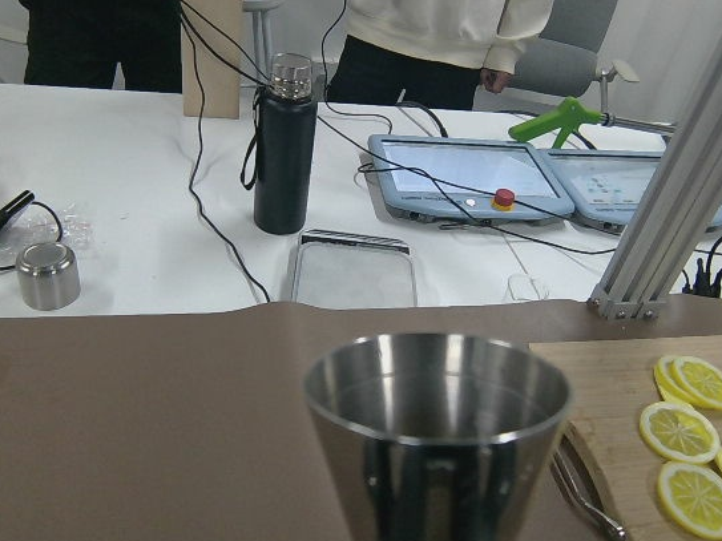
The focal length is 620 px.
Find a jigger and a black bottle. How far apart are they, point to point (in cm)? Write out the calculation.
Jigger: at (404, 445), depth: about 20.0 cm
Black bottle: at (286, 107), depth: about 72.1 cm
Gap in the image plane: about 26.1 cm
Depth gap = 72.1 - 20.0 = 52.1 cm
Distance = sqrt(gap in the image plane^2 + depth gap^2) = sqrt(26.1^2 + 52.1^2) = 58.3 cm
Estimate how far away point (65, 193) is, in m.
0.82
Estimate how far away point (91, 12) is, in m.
1.30
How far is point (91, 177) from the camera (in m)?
0.86
